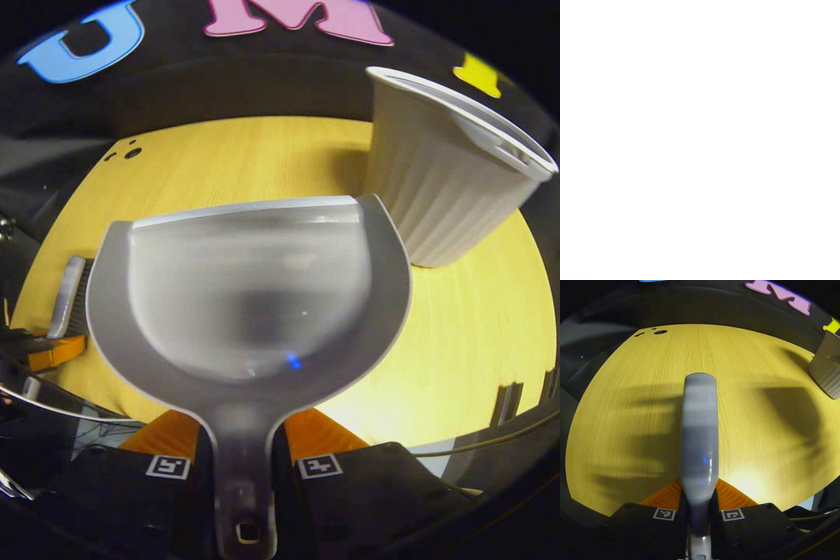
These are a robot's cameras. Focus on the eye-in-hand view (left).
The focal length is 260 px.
<question>Is the point at 330,183 less than 70 cm away from where the picture was taken?</question>
<answer>yes</answer>
<question>Work out how far the point at 267,162 is from the camera's viewpoint. [cm]</question>
<answer>41.3 cm</answer>
<question>camera to the point at 419,430 distance pls
[cm]</question>
<answer>21.7 cm</answer>
<question>Please compute the straight-line distance between the point at 267,162 and the point at 118,242. [cm]</question>
<answer>35.5 cm</answer>
